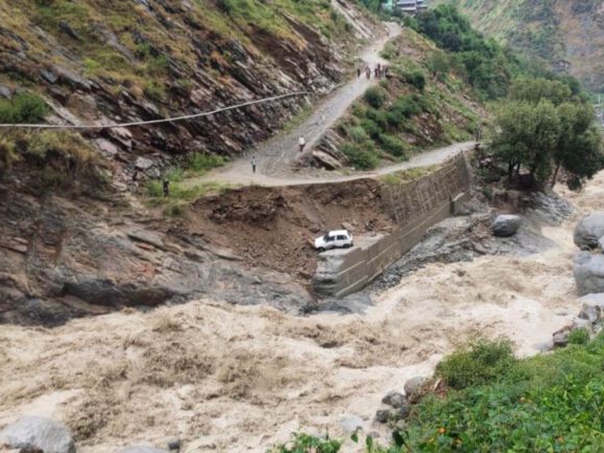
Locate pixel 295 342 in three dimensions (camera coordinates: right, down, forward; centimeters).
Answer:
(-28, 508, 2437)

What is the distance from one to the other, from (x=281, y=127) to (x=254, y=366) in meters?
23.7

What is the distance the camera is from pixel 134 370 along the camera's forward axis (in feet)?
70.6

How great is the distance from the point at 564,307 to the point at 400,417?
579 inches

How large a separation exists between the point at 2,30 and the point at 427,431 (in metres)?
31.3

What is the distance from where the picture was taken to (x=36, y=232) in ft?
83.9

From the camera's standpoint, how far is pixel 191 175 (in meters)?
32.6

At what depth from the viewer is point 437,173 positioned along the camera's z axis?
40245 mm

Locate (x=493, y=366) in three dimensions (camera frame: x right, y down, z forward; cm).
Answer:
(611, 447, 1740)

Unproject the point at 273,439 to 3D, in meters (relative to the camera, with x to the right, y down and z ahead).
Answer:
(-0.90, 6.75, 17.63)

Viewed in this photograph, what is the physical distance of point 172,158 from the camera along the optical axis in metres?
33.1

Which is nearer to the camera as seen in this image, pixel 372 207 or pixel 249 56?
pixel 372 207

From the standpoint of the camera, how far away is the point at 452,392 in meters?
16.1

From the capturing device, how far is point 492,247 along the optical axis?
37346mm

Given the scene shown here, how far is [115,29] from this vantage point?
36110 millimetres

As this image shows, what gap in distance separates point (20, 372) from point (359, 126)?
1142 inches

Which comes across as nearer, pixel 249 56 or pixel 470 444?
pixel 470 444

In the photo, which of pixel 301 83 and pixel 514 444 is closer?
pixel 514 444

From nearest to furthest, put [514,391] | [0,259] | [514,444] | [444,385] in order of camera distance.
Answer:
[514,444] → [514,391] → [444,385] → [0,259]

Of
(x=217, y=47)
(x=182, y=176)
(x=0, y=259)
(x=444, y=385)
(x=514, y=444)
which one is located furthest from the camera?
(x=217, y=47)

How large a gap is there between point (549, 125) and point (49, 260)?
119 feet

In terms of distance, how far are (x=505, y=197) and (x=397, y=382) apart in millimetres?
29137

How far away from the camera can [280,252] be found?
1183 inches
